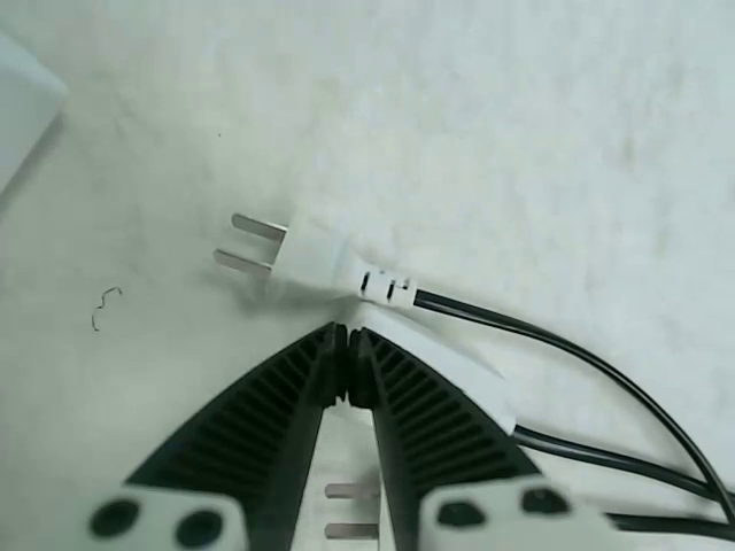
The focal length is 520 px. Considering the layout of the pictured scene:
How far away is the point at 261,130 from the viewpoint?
5.93 inches

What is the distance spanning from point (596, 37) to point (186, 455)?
154mm

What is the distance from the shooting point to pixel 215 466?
0.281 feet

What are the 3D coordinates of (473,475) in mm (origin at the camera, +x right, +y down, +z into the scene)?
(15, 32, 83)

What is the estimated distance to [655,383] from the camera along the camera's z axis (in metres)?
0.161

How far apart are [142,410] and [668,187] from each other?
0.171 m

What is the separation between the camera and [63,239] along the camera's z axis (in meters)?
0.150

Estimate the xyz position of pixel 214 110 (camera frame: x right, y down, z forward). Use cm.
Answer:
(-4.7, -4.8, 15.0)

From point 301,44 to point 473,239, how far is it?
0.248 feet

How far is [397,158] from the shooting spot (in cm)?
15.3

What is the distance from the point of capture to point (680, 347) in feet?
0.527

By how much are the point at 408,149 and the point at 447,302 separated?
4.6cm

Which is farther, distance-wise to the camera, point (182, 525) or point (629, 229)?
point (629, 229)

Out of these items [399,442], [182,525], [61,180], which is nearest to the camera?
[182,525]

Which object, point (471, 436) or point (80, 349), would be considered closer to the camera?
point (471, 436)

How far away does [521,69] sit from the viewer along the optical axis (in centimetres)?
15.2

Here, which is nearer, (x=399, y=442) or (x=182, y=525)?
(x=182, y=525)

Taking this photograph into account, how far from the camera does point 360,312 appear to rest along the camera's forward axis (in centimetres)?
14.3

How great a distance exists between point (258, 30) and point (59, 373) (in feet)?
0.380

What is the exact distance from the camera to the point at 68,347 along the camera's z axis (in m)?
0.153

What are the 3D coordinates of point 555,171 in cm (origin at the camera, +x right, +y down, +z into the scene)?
(5.3, -3.1, 15.5)

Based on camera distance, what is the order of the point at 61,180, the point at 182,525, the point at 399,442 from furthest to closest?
1. the point at 61,180
2. the point at 399,442
3. the point at 182,525
